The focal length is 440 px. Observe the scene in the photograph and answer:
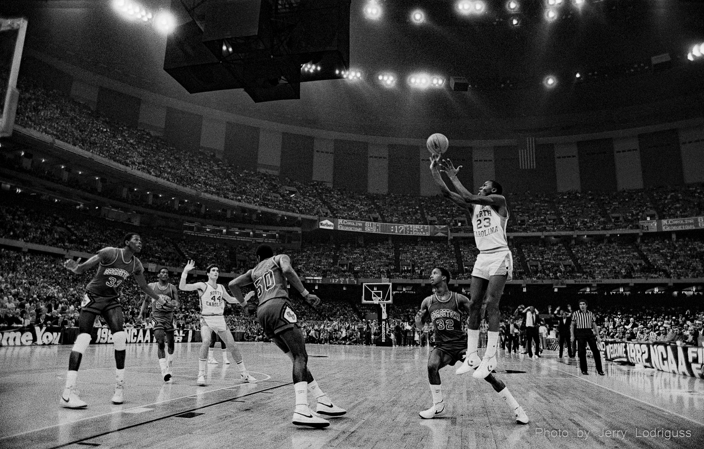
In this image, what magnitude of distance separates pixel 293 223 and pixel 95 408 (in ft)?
130

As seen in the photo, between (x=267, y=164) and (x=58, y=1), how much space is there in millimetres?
25795

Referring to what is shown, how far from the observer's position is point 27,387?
742cm

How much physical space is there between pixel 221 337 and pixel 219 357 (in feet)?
26.7

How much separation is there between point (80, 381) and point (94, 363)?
4426 millimetres

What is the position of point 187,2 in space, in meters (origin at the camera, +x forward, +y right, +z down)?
(15.00, -5.66, -7.63)

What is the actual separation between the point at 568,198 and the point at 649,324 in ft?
80.2

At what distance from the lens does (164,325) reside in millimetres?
10109

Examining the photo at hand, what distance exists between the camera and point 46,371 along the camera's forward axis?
9789 mm

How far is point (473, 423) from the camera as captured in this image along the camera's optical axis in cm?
532

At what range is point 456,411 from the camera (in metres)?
6.19

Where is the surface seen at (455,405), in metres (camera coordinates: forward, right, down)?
(6.70, 1.59, 2.78)

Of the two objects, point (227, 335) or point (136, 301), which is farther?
point (136, 301)

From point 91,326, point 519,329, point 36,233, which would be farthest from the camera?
point 36,233

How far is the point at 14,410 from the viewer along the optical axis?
545 centimetres

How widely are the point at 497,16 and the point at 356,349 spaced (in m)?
27.5

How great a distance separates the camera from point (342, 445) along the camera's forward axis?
13.8ft

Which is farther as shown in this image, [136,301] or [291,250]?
[291,250]

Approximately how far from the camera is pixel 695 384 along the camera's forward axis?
386 inches

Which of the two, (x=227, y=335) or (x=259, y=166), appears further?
(x=259, y=166)

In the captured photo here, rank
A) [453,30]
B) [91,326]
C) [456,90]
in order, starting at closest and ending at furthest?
[91,326]
[453,30]
[456,90]

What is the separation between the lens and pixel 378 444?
4.24 m

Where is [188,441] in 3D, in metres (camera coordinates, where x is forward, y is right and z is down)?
(4.15, -1.56, 2.07)
